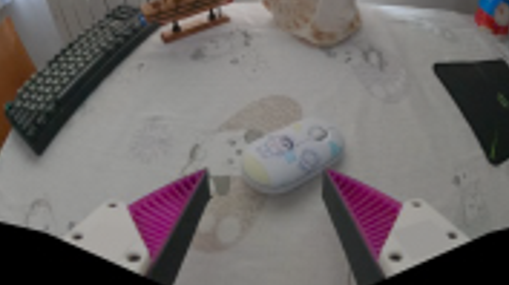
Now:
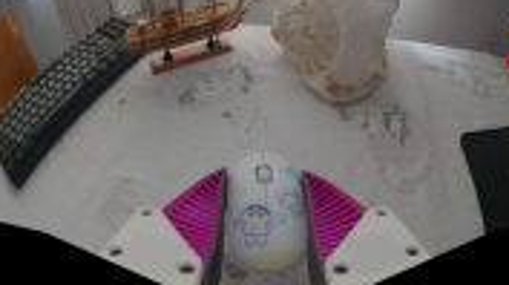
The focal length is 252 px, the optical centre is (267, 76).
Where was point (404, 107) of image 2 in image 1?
[378, 47]
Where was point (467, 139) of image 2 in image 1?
[439, 68]
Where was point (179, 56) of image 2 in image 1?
[186, 27]
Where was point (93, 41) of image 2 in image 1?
[105, 24]
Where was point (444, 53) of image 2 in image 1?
[411, 11]
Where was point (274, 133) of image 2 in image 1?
[275, 70]
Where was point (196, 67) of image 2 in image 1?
[202, 34]
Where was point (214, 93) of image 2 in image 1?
[221, 49]
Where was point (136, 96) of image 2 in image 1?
[153, 60]
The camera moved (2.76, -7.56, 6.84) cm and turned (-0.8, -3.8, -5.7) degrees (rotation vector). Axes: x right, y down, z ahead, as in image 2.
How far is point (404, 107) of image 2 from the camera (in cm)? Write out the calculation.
In image 1: (378, 47)
Lens distortion: too large to triangulate
Depth ~ 30.6 cm
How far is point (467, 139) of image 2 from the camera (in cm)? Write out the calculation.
In image 1: (439, 68)
Lens distortion: too large to triangulate
Depth ~ 25.2 cm
